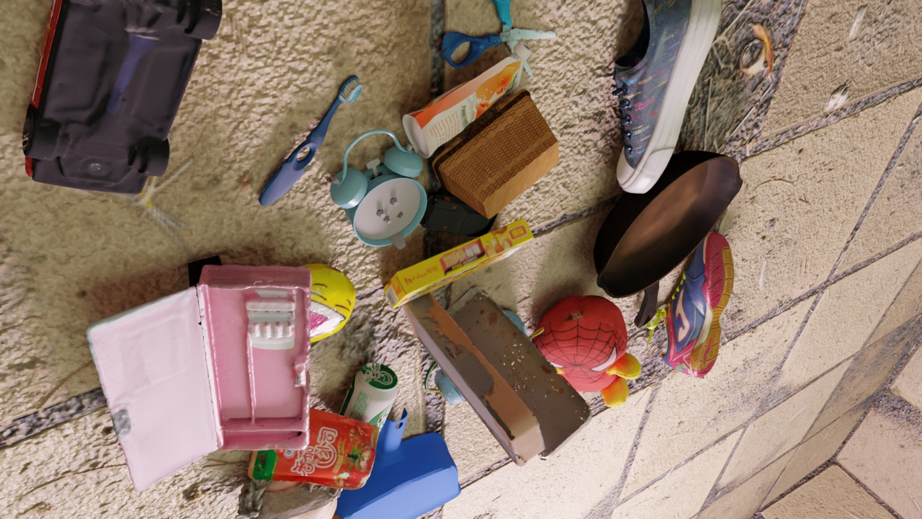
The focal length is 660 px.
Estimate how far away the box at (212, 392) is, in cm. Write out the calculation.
Edges: (307, 268), (135, 489)
Actual size ~ 25.1 cm
Apparent size = sqrt((307 - 135)**2 + (489 - 268)**2) = 280 px
Depth = focal length * actual size / apparent size = 660 * 25.1 / 280 = 59.2 cm
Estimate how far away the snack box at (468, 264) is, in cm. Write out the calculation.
Edges: (385, 295), (529, 229)
Actual size ~ 16.5 cm
Apparent size = sqrt((529 - 385)**2 + (295 - 229)**2) = 158 px
Depth = focal length * actual size / apparent size = 660 * 16.5 / 158 = 68.9 cm
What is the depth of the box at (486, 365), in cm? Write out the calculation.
Edges: (426, 294), (553, 453)
Actual size ~ 21.0 cm
Apparent size = sqrt((553 - 426)**2 + (453 - 294)**2) = 203 px
Depth = focal length * actual size / apparent size = 660 * 21.0 / 203 = 68.3 cm
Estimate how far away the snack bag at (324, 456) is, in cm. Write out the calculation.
Edges: (252, 452), (372, 465)
Actual size ~ 13.0 cm
Apparent size = sqrt((372 - 252)**2 + (465 - 452)**2) = 121 px
Depth = focal length * actual size / apparent size = 660 * 13.0 / 121 = 70.9 cm
